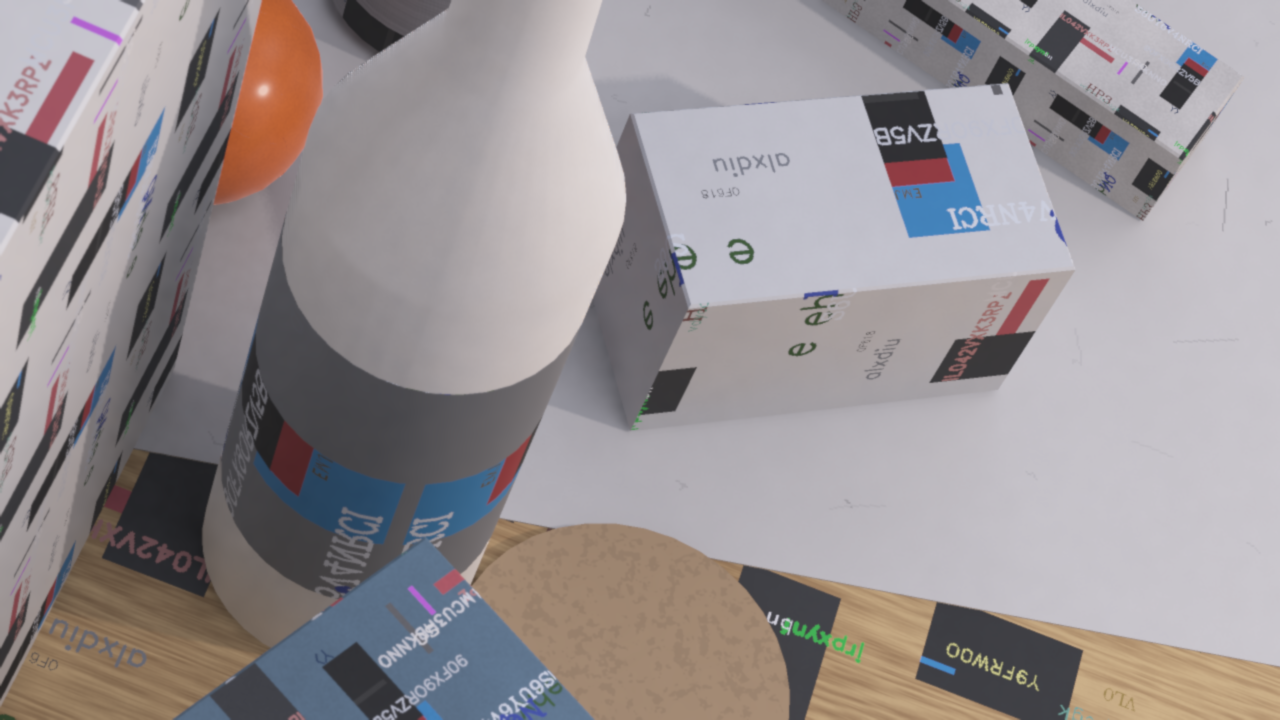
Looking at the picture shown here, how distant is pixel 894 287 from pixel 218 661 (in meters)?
0.213

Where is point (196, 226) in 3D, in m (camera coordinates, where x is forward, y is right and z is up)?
(0.864, -0.114, 0.034)

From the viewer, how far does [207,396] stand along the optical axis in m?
0.949

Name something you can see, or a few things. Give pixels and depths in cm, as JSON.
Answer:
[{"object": "box", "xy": [826, 254], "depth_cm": 93.8}]

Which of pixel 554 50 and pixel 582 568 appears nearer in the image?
pixel 554 50

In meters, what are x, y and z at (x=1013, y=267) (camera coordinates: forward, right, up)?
(0.951, 0.106, 0.026)

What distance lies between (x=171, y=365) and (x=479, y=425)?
0.527 ft

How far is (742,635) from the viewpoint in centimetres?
94.6

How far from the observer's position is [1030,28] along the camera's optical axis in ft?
3.425

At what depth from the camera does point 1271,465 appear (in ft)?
3.361

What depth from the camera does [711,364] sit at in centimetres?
95.1

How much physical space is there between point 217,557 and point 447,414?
13.5cm

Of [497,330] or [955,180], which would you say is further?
[955,180]

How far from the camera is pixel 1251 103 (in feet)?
3.601

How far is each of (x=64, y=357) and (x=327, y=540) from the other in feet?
0.452

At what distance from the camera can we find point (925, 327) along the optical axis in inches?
37.99

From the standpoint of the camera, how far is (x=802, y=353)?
0.960 metres

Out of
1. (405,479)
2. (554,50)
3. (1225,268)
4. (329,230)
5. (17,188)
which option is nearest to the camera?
(17,188)
